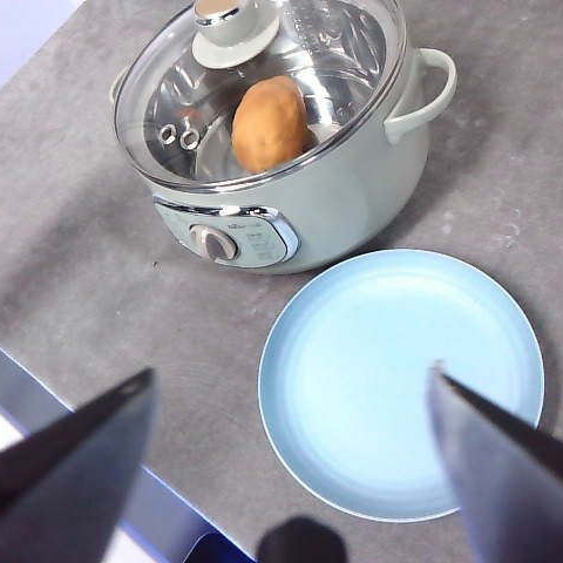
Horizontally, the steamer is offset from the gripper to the right.
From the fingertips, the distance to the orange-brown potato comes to 13 in.
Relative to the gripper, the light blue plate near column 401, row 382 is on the right.
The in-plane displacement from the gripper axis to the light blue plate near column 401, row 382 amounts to 3 in right and 6 in down.
